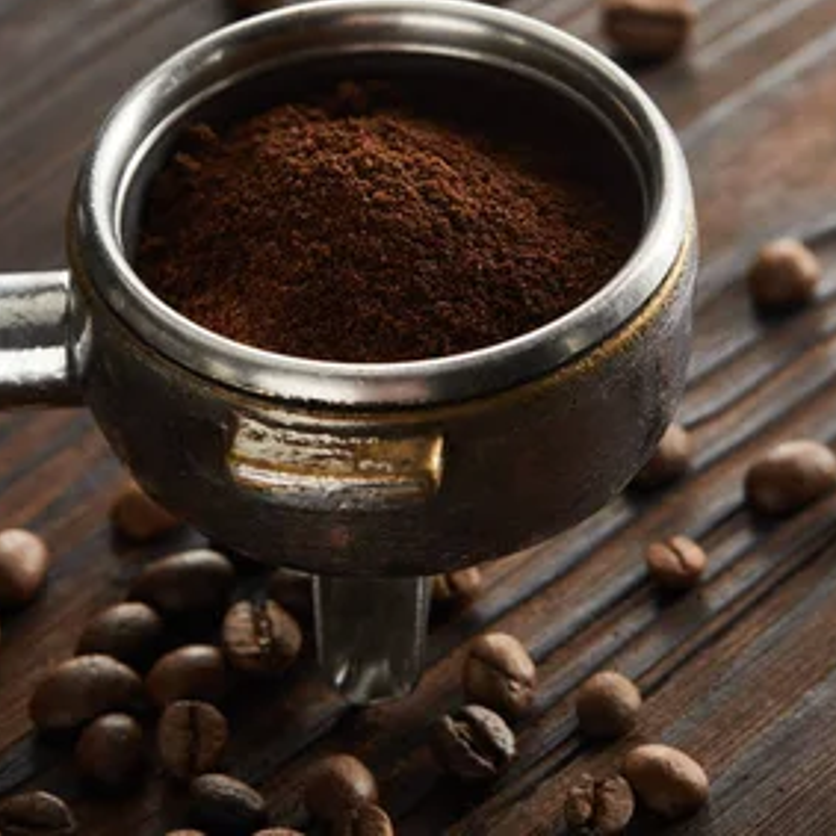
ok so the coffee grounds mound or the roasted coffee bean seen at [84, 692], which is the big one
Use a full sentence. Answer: The bigger of the two, the coffee grounds mound or the roasted coffee bean seen at [84, 692], is the coffee grounds mound.
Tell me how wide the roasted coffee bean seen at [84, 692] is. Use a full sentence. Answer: For the roasted coffee bean seen at [84, 692], the width is 0.3 inches.
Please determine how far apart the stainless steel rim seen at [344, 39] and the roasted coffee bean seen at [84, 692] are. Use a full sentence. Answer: The estimated distance from the roasted coffee bean seen at [84, 692] to the stainless steel rim seen at [344, 39] is 3.2 inches.
